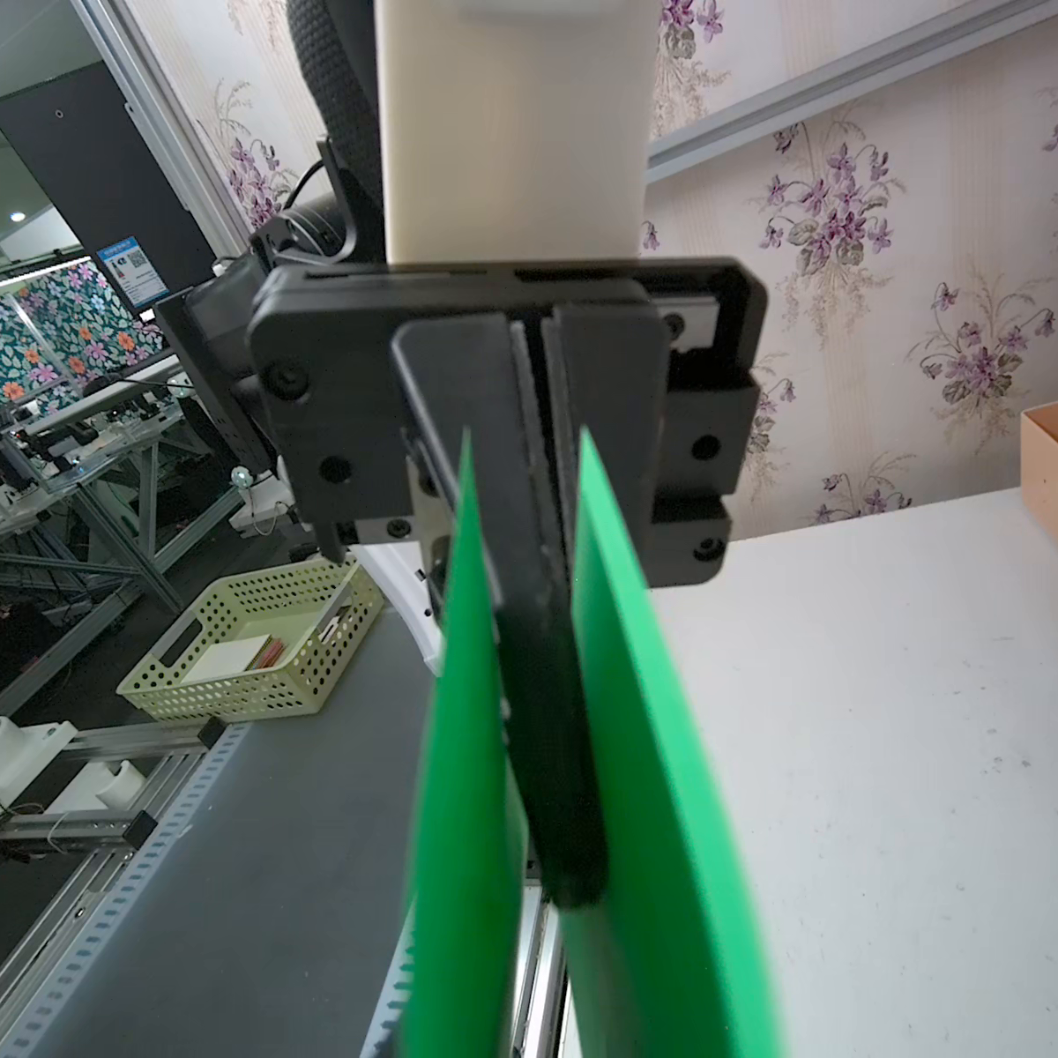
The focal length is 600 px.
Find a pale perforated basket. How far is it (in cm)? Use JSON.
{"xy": [327, 607], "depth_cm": 74.9}
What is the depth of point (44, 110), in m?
0.65
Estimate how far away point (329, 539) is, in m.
0.14
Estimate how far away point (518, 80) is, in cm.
10.3
